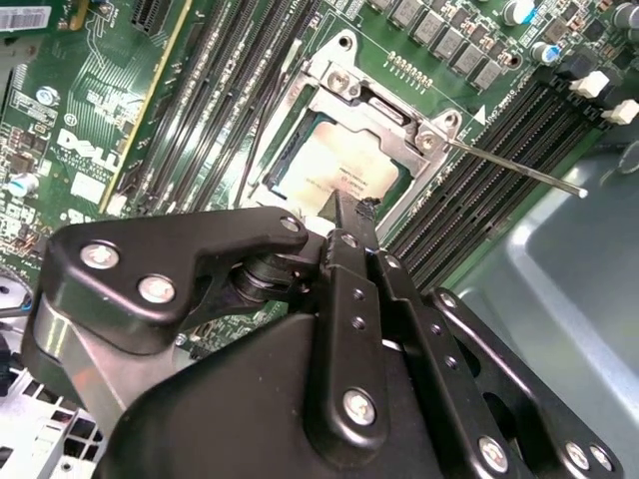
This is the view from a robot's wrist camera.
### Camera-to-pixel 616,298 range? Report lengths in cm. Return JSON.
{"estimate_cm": 14.3}

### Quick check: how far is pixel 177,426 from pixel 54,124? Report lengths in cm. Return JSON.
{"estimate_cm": 16.7}

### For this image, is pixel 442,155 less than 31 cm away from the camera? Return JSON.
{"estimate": true}

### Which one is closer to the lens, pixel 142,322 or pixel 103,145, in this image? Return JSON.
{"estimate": "pixel 142,322"}

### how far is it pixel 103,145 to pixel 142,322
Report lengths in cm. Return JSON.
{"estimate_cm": 14.0}

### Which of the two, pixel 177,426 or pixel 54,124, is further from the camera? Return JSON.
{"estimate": "pixel 54,124"}

